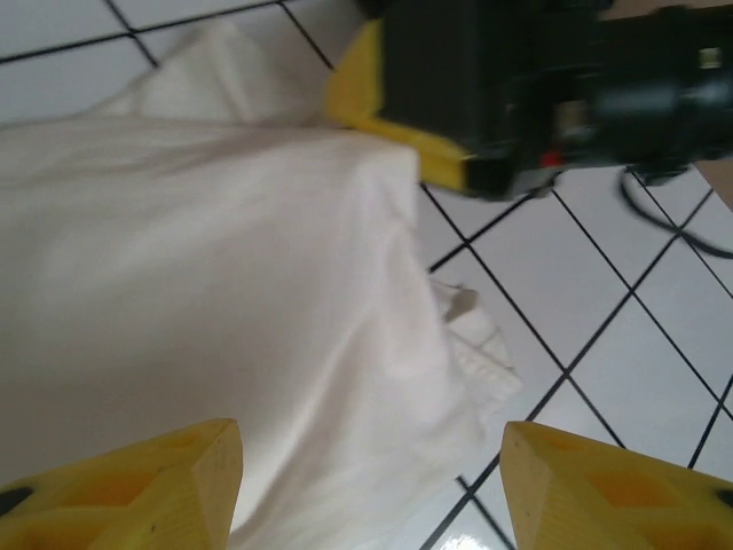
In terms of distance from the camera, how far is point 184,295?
0.629ft

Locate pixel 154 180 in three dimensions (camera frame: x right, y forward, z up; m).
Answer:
(-0.098, 0.209, 0.045)

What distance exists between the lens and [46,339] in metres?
0.175

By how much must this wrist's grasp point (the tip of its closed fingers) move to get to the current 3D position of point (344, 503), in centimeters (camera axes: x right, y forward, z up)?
(-1.0, 10.3, -6.4)

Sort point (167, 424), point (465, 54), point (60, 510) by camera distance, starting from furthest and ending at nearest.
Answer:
point (167, 424) > point (465, 54) > point (60, 510)

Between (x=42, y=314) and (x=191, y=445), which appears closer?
(x=191, y=445)

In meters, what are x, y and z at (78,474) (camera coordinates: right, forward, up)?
(-0.044, 0.068, -0.030)

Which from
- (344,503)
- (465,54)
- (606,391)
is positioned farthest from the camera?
(606,391)

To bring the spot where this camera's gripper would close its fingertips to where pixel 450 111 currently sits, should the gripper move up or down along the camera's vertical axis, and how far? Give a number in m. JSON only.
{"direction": "up", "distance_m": 0.089}

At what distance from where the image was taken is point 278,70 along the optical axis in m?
0.273

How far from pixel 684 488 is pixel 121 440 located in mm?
175

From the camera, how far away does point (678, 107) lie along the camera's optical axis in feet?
0.510

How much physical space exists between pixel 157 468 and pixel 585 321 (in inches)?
11.33

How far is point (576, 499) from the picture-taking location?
62 millimetres

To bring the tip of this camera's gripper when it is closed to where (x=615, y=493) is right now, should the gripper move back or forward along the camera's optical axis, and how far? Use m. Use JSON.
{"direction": "back", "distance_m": 0.023}

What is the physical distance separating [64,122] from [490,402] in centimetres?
25.6

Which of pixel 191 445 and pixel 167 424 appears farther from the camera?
pixel 167 424

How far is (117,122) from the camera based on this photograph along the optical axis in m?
0.223

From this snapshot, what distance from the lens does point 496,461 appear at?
0.773ft

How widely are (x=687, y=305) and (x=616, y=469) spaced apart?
0.345 metres

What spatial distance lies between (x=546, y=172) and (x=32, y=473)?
220 millimetres

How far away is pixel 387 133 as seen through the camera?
0.176 m

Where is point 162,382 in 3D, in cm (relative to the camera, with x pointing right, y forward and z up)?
(-8.0, 17.8, -4.1)

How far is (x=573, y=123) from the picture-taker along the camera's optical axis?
152mm

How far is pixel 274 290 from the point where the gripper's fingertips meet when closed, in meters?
0.113

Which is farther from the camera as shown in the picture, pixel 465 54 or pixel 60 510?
pixel 465 54

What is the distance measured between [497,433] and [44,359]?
21.3cm
